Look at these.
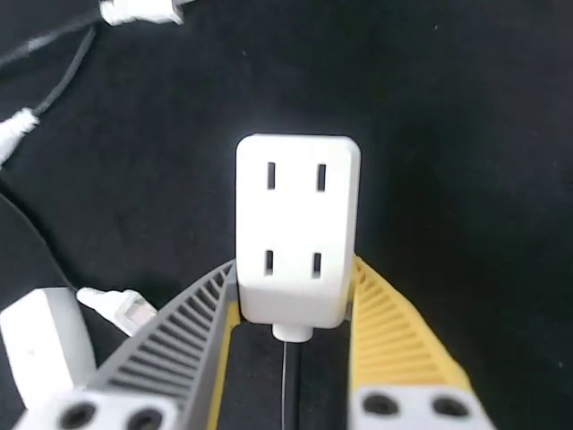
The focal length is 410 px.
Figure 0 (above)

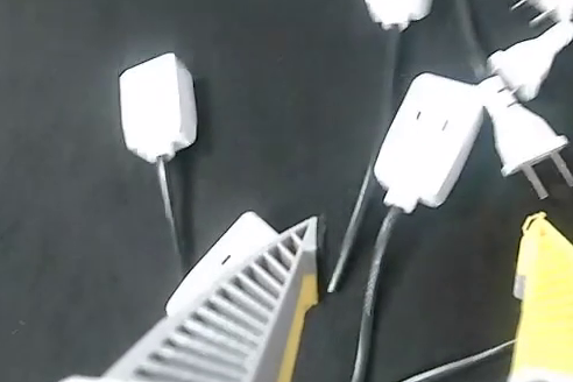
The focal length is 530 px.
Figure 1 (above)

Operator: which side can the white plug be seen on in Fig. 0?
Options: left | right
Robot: left
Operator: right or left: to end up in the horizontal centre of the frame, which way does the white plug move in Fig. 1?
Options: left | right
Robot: left
